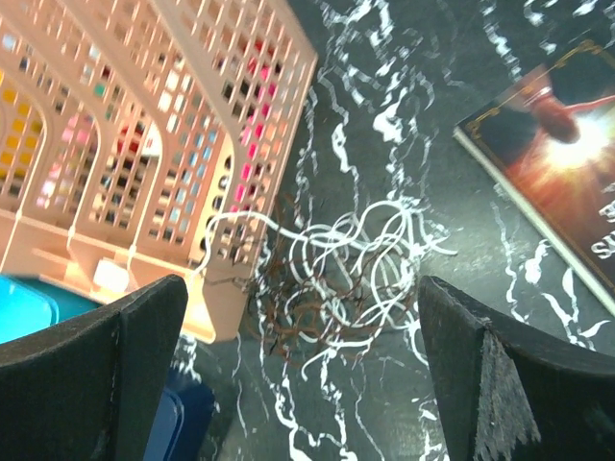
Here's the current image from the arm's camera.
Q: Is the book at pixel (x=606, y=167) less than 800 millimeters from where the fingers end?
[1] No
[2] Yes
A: 2
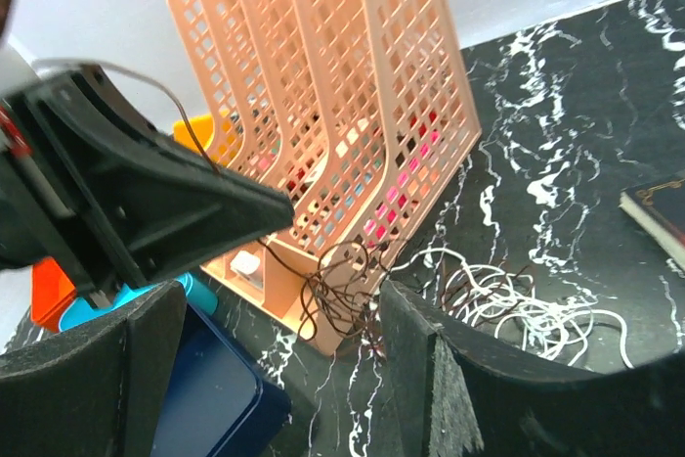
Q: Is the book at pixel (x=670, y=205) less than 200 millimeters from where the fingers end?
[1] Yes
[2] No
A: 2
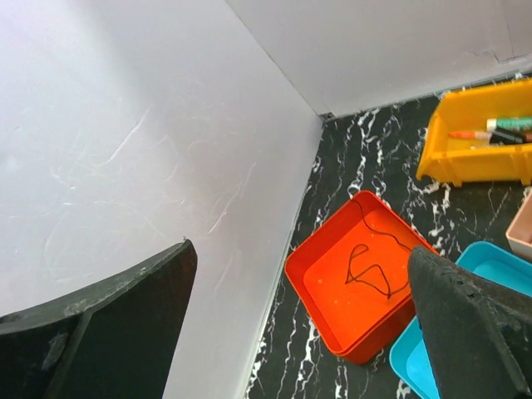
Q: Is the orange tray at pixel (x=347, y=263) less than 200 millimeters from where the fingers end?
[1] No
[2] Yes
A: 1
